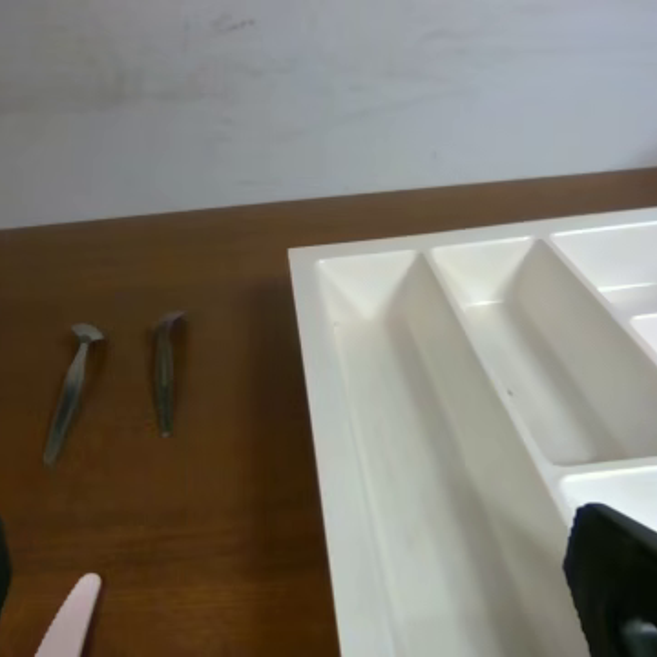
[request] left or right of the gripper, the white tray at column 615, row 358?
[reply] right
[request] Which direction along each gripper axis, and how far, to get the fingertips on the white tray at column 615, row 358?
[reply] Right 176 millimeters, down 83 millimeters, forward 212 millimeters
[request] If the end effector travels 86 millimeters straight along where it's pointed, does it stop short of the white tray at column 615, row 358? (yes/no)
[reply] Yes
